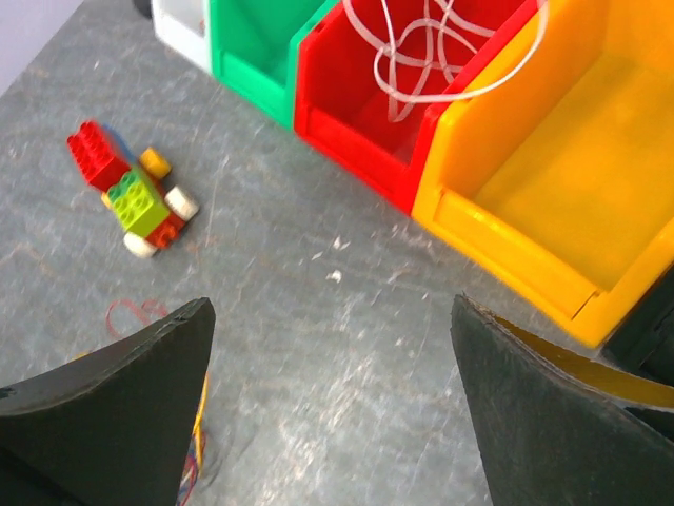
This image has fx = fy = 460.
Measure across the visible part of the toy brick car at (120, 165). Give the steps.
Actual size ≈ 12.8 cm
Edge pixels: (90, 120), (172, 241)
Size in pixels = √((172 - 90)² + (241 - 120)²) = 146 px
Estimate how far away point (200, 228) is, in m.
0.38
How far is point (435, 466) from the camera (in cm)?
24.9
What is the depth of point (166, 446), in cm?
10.8
